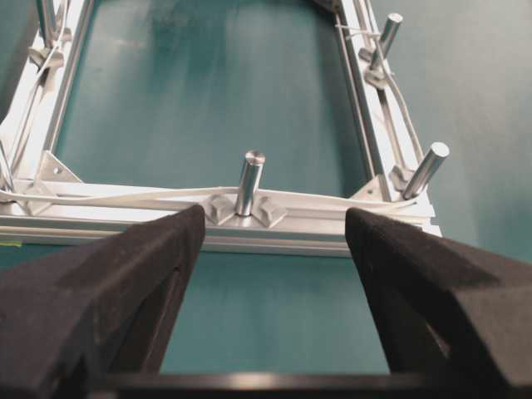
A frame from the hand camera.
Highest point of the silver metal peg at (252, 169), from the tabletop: 84 mm
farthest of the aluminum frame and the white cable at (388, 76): The white cable
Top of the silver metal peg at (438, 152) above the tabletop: 84 mm
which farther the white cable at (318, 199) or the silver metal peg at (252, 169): The white cable
